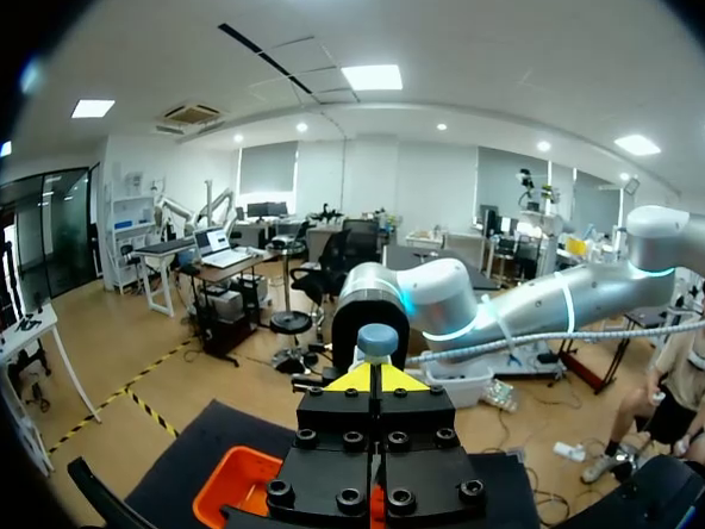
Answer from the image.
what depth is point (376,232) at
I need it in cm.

298.8 centimeters.

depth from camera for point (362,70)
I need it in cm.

It's 202.7 centimeters away.

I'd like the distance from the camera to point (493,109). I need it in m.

It's about 2.485 meters away.

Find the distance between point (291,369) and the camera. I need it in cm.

That's 173.2 centimeters.

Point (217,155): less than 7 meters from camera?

yes

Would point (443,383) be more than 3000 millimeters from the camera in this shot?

no

